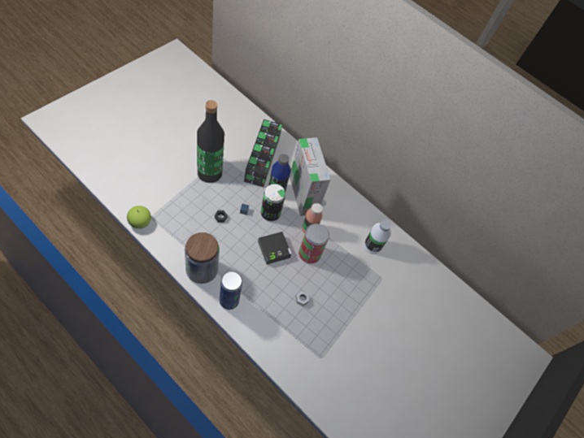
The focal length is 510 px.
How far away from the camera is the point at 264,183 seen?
1.54 m

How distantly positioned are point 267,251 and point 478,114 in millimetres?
674

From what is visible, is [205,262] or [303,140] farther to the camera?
[303,140]

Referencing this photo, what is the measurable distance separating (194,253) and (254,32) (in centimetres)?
91.9

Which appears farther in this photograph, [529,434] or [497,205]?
[497,205]

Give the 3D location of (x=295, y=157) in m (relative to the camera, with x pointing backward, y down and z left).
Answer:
(-1.484, -0.181, -0.011)

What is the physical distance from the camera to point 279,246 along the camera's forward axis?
142.1 cm

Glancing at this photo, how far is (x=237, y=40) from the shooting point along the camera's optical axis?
1.88m

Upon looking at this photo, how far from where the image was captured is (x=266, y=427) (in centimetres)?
186.8

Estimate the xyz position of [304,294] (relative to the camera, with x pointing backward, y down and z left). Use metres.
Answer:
(-1.372, 0.204, -0.034)

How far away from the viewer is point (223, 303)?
130.6 centimetres

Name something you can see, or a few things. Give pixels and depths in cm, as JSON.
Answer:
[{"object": "box", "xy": [274, 248], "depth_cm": 141.6}, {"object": "jar", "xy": [272, 202], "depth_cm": 140.2}, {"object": "bottle", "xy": [377, 237], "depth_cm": 141.1}]

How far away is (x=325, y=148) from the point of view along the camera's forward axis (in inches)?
74.35

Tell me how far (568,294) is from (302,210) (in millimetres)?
814

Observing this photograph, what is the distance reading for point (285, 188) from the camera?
1.51 meters

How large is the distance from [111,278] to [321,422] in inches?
46.57

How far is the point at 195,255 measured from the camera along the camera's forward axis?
124.5 cm

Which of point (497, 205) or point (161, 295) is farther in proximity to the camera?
point (161, 295)
